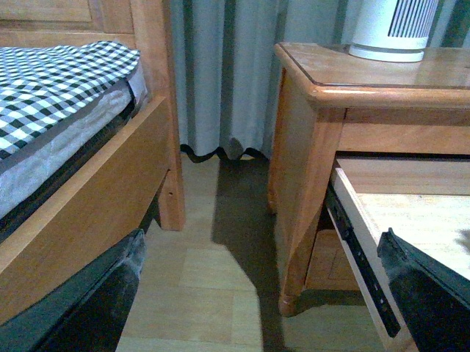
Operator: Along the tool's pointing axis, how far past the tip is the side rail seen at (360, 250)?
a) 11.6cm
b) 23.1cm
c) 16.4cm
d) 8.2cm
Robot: c
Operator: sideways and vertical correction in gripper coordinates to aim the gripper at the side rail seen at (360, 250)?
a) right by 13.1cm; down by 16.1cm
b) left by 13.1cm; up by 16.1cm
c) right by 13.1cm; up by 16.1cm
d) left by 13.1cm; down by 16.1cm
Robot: a
